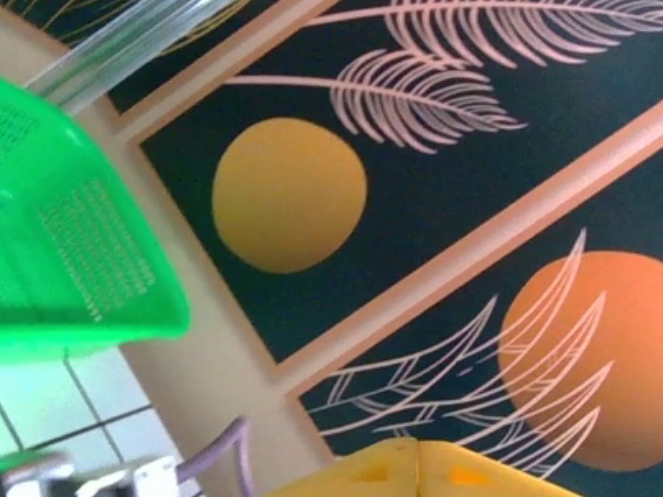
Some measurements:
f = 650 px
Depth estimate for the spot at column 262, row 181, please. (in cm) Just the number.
76.2

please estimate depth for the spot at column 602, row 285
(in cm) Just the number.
66.8

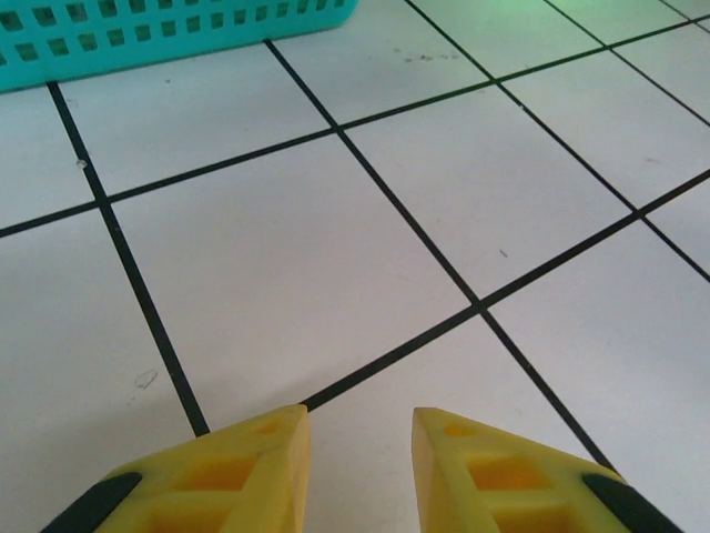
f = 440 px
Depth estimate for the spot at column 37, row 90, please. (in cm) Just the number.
18.1

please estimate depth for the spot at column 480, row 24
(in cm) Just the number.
26.4

